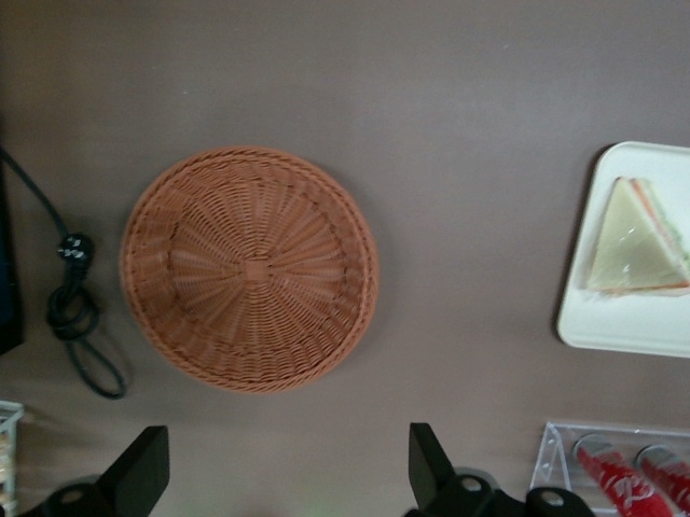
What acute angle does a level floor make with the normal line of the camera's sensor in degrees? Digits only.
77

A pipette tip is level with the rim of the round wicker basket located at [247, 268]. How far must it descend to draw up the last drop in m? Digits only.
0.04

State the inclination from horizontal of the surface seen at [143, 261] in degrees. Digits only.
56

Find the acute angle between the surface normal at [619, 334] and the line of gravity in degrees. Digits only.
1

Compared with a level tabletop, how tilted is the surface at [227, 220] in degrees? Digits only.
3

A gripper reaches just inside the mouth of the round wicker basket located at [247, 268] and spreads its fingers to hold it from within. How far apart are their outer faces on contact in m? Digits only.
0.27

